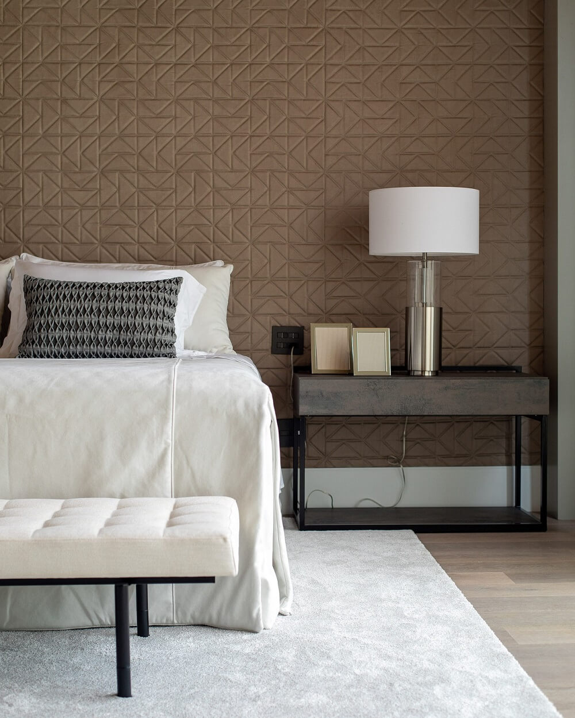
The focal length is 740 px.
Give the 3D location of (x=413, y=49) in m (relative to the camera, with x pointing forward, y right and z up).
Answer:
(3.50, 0.60, 1.47)

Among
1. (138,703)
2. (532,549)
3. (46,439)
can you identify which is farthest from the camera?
(532,549)

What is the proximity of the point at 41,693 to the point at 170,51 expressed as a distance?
9.24 feet

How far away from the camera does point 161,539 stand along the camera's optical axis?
1573 millimetres

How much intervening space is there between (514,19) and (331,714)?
3.20 meters

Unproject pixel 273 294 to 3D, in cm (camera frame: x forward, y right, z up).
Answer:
(353, -6, 31)

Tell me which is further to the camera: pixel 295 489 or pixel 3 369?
pixel 295 489

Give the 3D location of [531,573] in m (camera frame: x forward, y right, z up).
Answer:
(2.57, 0.85, -0.75)

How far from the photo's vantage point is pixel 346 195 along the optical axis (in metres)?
3.53

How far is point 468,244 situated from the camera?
3.15m

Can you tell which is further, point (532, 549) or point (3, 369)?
point (532, 549)

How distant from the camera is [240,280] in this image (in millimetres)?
3523

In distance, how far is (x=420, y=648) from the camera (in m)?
1.93

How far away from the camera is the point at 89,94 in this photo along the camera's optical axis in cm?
345

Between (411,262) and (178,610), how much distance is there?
1844 mm

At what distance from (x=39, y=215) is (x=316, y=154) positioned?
1334 mm

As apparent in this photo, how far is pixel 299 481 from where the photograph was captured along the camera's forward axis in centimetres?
336

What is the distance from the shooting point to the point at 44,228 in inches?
137

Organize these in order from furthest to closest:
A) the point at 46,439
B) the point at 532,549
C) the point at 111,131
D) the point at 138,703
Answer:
the point at 111,131 > the point at 532,549 > the point at 46,439 > the point at 138,703

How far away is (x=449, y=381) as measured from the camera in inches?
121

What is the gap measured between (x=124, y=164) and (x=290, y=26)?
1014 millimetres

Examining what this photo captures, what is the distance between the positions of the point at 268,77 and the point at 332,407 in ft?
5.27

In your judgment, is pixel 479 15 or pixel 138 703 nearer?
pixel 138 703
